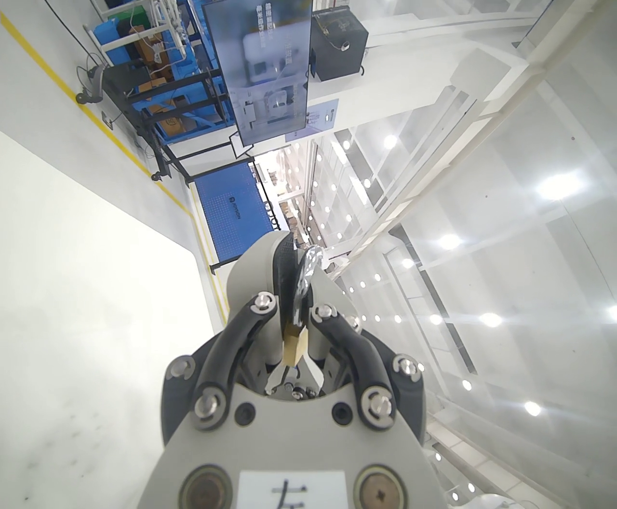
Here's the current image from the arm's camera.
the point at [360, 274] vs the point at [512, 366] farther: The point at [360, 274].
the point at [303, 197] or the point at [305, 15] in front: The point at [305, 15].
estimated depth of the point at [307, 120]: 3.6 m.
